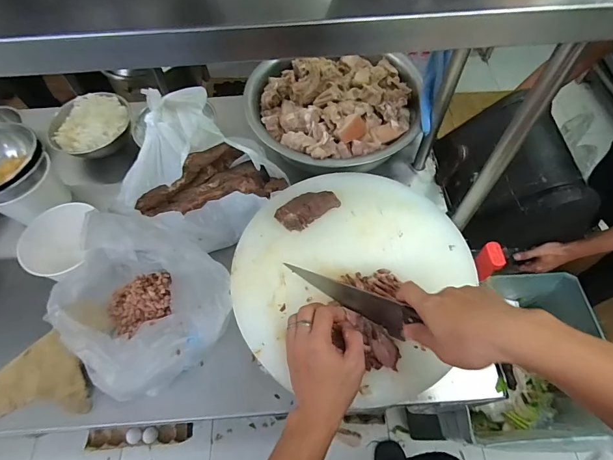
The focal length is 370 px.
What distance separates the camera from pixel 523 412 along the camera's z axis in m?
0.93

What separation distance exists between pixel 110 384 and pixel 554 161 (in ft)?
2.90

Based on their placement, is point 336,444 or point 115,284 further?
point 336,444

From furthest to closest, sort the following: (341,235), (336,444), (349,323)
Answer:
(336,444) > (341,235) > (349,323)

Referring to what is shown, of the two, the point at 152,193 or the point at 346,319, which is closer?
the point at 346,319

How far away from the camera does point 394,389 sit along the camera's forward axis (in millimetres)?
484

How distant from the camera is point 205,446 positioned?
1.31 meters

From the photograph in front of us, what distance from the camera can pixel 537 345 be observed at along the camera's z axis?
320 millimetres

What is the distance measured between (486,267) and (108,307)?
60.8cm

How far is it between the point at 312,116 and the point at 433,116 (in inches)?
8.74

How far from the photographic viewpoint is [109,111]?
776 mm

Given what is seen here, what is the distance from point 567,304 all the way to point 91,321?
1054 mm

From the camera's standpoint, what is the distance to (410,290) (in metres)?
0.44

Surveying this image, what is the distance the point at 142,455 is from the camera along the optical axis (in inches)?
51.95

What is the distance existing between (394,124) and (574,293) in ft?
2.10

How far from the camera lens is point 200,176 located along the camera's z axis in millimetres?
761

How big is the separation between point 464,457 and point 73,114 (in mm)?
1480

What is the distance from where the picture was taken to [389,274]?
0.55 m

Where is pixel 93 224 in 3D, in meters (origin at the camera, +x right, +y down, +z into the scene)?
(-0.306, -0.010, 0.535)

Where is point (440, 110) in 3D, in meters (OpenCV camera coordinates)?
(0.235, -0.211, 0.639)

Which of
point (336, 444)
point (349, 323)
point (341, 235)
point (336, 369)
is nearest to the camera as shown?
point (336, 369)

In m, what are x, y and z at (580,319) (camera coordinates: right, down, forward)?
(0.663, 0.214, 0.906)

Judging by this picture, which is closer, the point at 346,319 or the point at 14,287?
the point at 346,319
